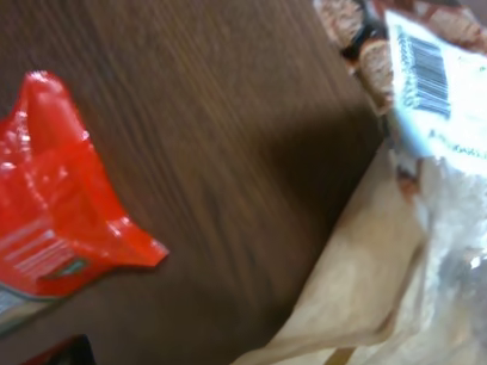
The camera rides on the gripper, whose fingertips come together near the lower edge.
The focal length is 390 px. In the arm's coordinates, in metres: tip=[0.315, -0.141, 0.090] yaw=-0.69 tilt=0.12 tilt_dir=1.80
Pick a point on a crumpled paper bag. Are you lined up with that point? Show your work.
Crumpled paper bag: pixel (458, 227)
Spot straight below the gripper: (321, 213)
Offset right in the picture ≈ 0.041 m
Offset up in the picture ≈ 0.026 m (measured in the arm's xy plane; from this camera angle, the point appears below the landing spot)
Picture right, in the arm's axes = (cos(yaw), sin(yaw)) = (cos(-0.69), sin(-0.69)) = (0.771, -0.637)
Picture up, in the arm's axes = (-sin(yaw), cos(yaw)) = (0.637, 0.771)
Move = offset right × picture right + offset up × picture up = 0.041 × (0.771, -0.637) + 0.026 × (0.637, 0.771) = (0.048, -0.006) m
Goal = tip + move = (0.315, -0.141) + (0.048, -0.006) = (0.363, -0.147) m
Distance to move = √(0.048² + (-0.006)²) = 0.048 m
Lined up (within 0.02 m)? 0.048 ≥ 0.02, so no
